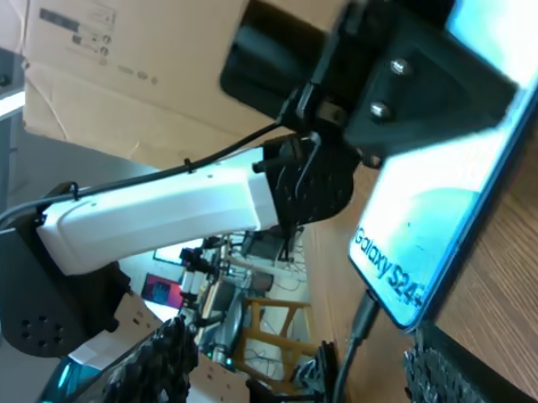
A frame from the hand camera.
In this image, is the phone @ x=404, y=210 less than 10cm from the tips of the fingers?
Yes.
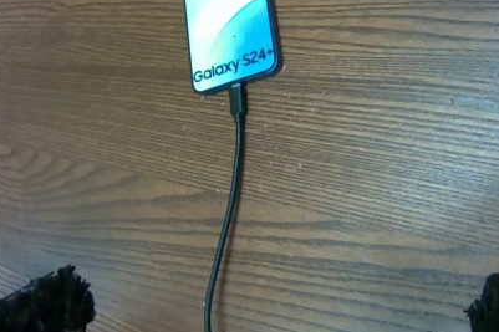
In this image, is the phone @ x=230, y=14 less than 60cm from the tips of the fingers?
Yes.
